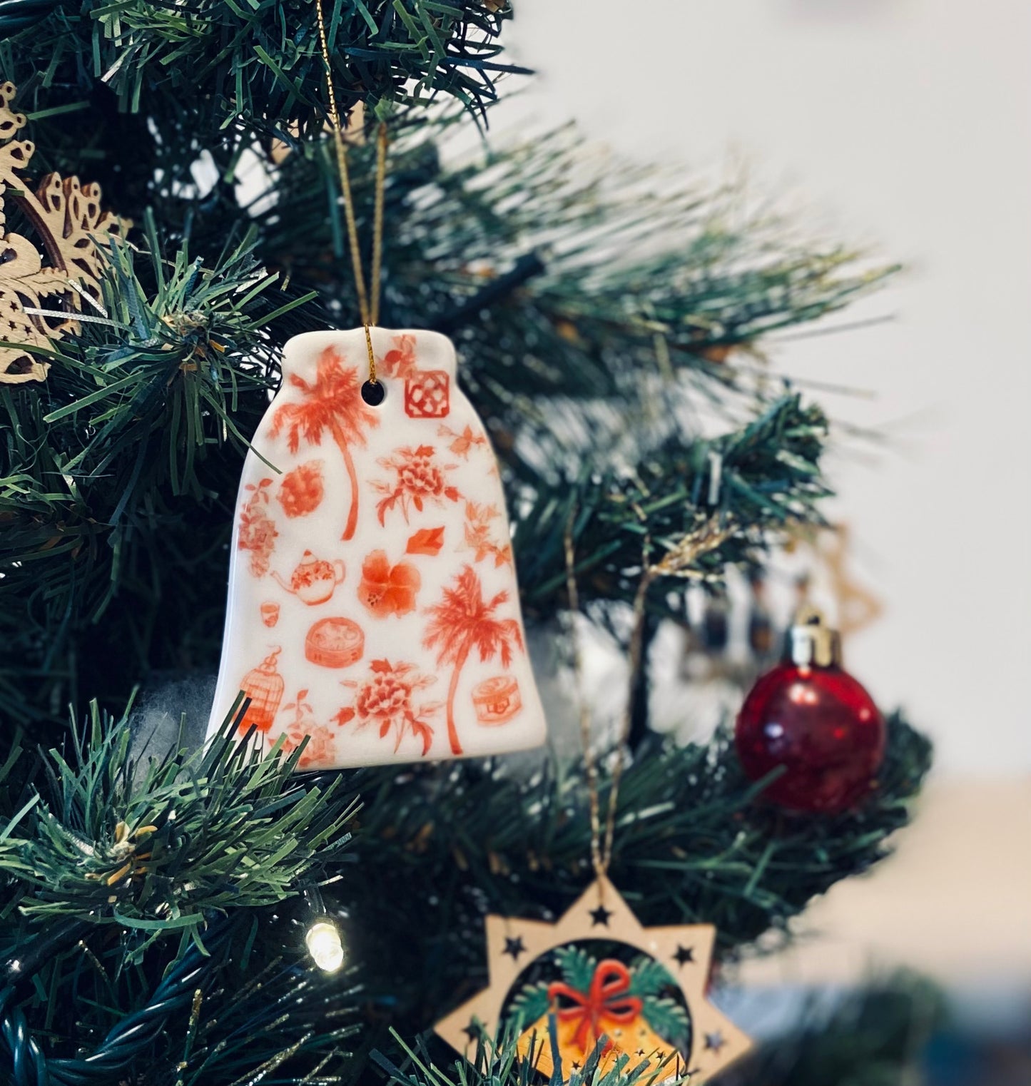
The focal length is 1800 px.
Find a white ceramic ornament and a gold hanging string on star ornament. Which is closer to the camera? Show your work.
White ceramic ornament: at (375, 566), depth ~ 32.5 cm
Gold hanging string on star ornament: at (650, 576), depth ~ 37.0 cm
Comparison: 32.5 < 37.0
Closer: white ceramic ornament
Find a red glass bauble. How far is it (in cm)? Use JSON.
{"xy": [810, 736], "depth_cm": 38.5}
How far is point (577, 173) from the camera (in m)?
0.435
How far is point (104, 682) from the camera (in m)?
0.351
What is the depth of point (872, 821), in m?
0.399
